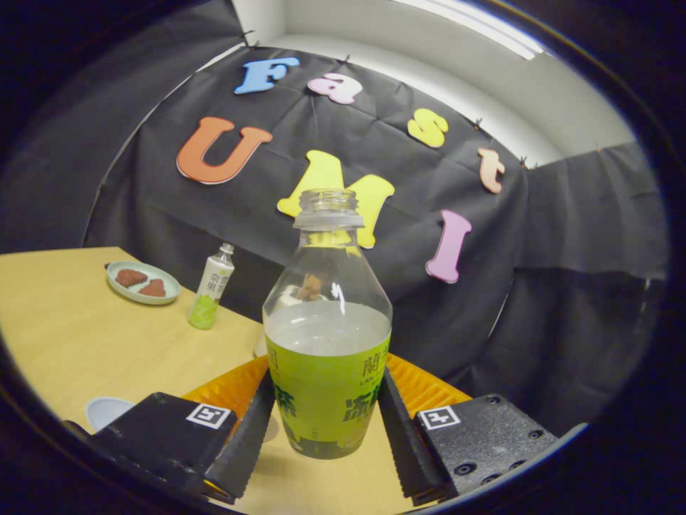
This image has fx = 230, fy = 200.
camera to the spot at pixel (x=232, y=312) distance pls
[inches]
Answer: 25.1in.
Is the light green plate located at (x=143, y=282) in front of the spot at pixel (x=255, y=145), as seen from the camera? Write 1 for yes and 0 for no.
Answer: 1
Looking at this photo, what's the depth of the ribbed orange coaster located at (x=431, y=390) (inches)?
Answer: 3.4in.
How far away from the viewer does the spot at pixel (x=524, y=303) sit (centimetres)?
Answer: 73.7cm.
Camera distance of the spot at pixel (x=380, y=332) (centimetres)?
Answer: 9.2cm.
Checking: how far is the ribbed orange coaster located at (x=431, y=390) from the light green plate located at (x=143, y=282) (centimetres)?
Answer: 66.6cm.
